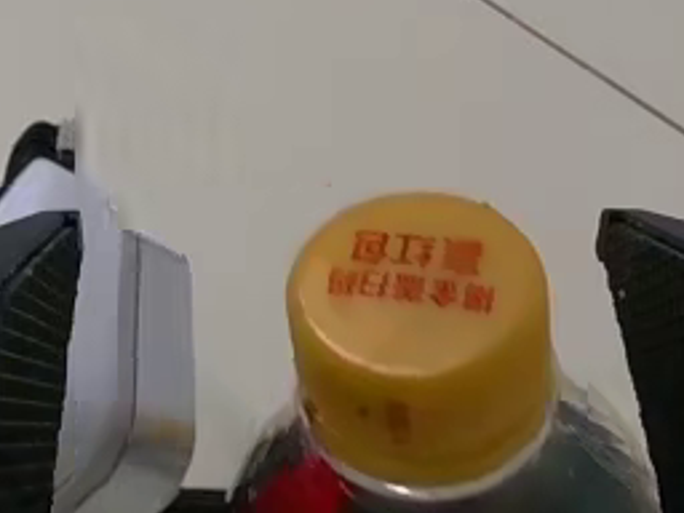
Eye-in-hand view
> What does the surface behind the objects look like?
It is a plain, pale grey or off-white surface with a thin dark line near the top right.
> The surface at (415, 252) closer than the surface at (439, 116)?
yes
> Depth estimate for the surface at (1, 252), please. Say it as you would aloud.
eighty-six millimetres
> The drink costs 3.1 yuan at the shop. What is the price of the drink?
The drink costs 3.1 yuan.
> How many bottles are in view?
One bottle
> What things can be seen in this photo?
There is a bottle with a printed cap, a white and silver object on the left, and dark gripper fingers at the sides.
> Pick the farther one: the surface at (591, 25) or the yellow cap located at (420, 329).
the surface at (591, 25)
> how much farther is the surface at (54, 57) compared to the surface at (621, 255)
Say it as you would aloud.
three hundred fifty millimetres
